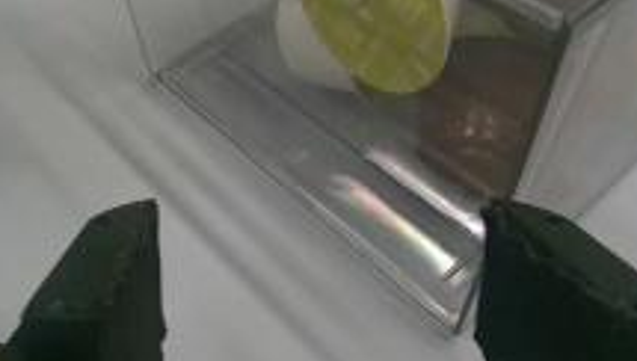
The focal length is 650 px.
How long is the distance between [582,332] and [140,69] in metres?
0.217

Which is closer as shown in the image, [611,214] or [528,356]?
[528,356]

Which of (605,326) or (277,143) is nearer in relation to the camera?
(605,326)

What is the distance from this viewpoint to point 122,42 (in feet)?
0.878

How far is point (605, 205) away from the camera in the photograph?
21.3cm

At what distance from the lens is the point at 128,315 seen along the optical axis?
0.253ft

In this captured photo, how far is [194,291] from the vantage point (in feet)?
0.641

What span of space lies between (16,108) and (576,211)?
207 mm

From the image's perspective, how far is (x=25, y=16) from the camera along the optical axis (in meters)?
0.282

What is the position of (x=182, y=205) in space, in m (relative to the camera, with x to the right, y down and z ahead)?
(-0.046, 0.009, 0.216)

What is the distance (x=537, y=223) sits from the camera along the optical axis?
93 mm

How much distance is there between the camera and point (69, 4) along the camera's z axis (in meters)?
0.286

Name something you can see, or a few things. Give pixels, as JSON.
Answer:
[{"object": "box", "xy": [525, 45]}]

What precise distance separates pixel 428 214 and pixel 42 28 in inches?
7.32

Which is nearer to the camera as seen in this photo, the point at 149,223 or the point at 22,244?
the point at 149,223

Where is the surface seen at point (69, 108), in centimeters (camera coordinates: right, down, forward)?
(-9.7, -2.8, 24.6)

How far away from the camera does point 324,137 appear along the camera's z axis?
0.232m
